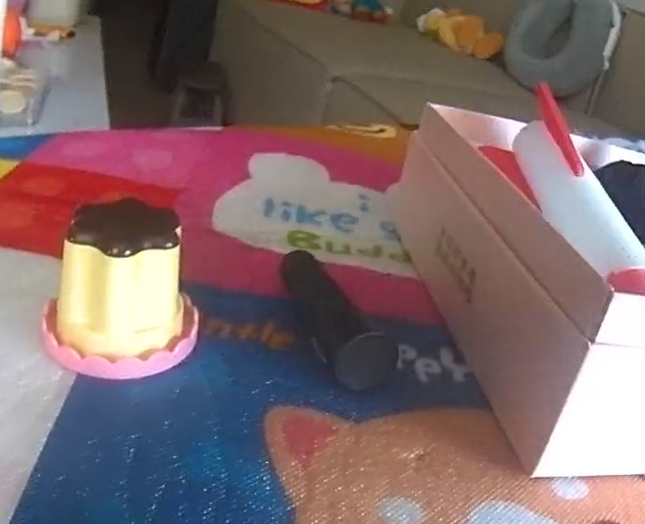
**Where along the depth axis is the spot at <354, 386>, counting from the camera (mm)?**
235

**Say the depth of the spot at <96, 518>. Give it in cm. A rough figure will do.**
16

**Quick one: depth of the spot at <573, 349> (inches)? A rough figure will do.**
7

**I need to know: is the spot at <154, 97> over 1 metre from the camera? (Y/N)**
Y

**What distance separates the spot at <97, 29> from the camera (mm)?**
1495

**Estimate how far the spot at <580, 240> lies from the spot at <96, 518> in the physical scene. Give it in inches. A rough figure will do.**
8

